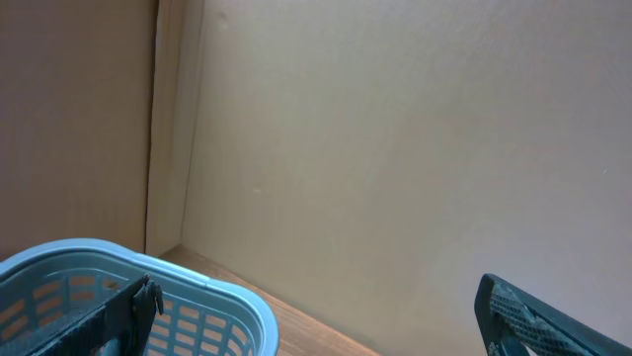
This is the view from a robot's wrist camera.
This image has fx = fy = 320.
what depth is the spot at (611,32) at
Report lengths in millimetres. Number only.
409

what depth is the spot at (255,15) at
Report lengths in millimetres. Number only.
589

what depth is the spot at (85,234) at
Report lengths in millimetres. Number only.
580

